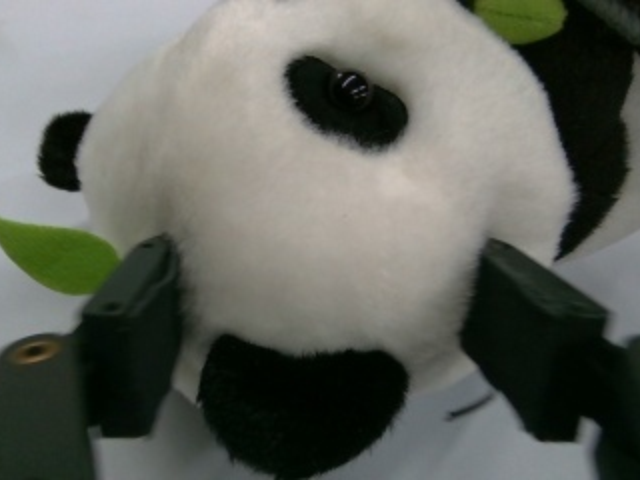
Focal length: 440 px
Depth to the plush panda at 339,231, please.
Approx. 3.5 in

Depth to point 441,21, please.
Approx. 3.9 in

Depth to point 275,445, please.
Approx. 3.5 in

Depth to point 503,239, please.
Approx. 4.2 in

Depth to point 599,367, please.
Approx. 2.5 in

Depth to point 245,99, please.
Approx. 3.6 in

